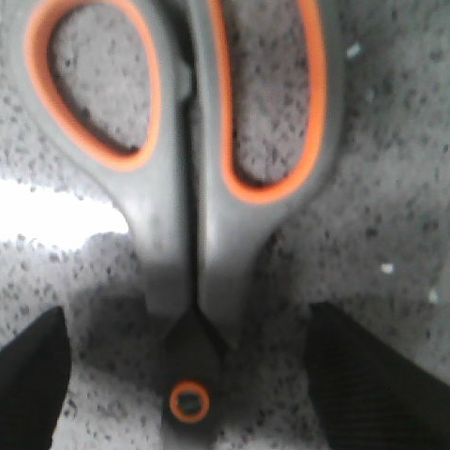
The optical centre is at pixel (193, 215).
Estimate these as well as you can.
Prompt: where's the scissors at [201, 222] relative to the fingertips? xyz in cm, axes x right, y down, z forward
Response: (0.1, -3.0, -0.1)

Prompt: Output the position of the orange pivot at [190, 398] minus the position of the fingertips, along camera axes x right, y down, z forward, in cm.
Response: (-0.1, 1.7, 0.6)

